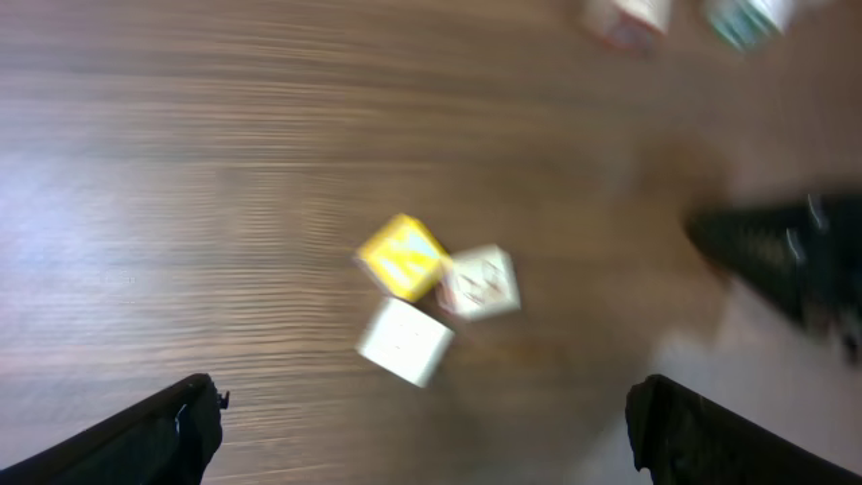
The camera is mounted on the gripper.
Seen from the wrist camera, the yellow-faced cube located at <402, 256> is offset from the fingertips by 0.5 in to the left.
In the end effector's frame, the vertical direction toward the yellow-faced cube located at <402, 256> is down.
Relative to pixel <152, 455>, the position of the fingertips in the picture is higher.
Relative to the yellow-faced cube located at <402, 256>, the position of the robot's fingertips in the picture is lower.
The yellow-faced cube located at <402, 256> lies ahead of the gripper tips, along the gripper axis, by 4.3 in.
